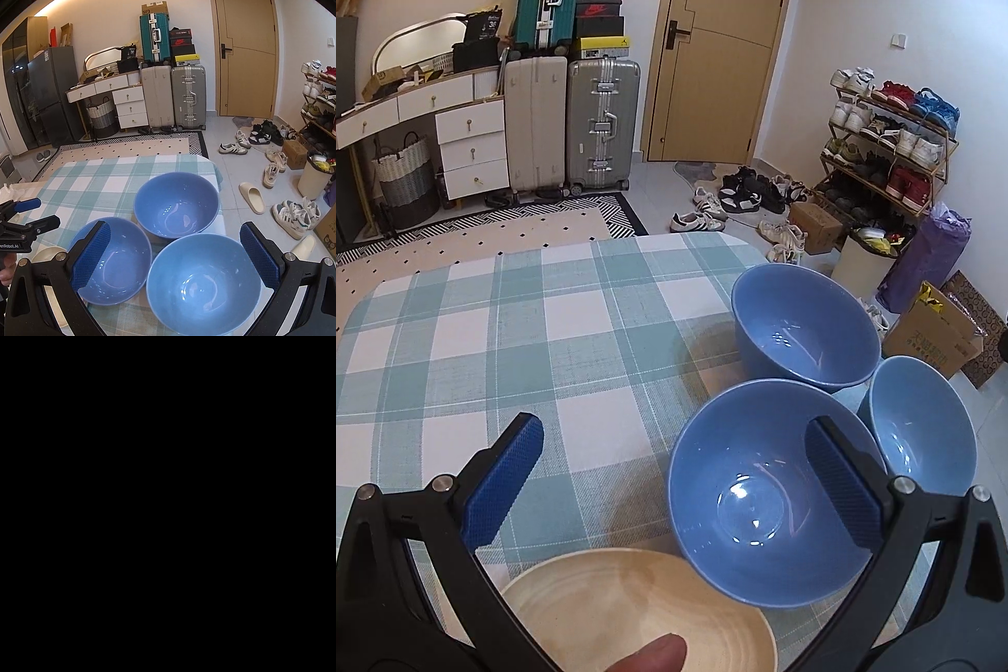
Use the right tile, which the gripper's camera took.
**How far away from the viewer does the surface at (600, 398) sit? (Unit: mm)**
Close to 333 mm.

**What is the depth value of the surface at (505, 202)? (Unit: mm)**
Estimated at 1589 mm.

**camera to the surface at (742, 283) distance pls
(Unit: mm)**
Close to 351 mm.

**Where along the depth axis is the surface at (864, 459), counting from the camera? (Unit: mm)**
Looks like 75 mm.

